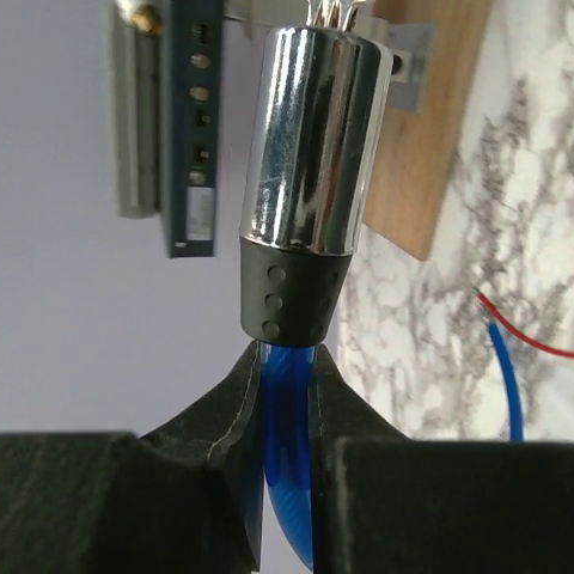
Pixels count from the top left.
Planning a pinch grasp: is the cylinder at (325, 77) narrower than the 4cm finger gap?
Options: No | Yes
Answer: Yes
how far away is the cylinder at (325, 77) from the camera in this shot
Options: 3.9cm | 8.4cm
Answer: 8.4cm
How long is the cylinder at (325, 77), as best you can tell?
Options: 12.9cm | 3.0cm | 6.2cm
Answer: 6.2cm
